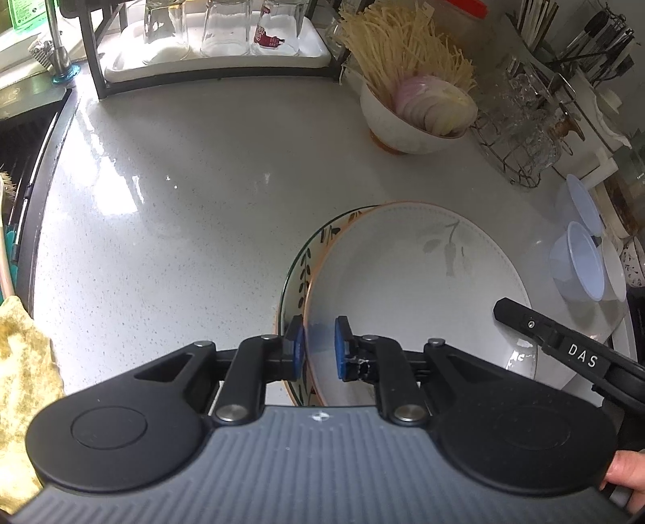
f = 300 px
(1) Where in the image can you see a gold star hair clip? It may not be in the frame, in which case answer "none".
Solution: none
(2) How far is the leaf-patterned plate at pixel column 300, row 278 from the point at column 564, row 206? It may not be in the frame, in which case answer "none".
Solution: approximately 18.3 inches
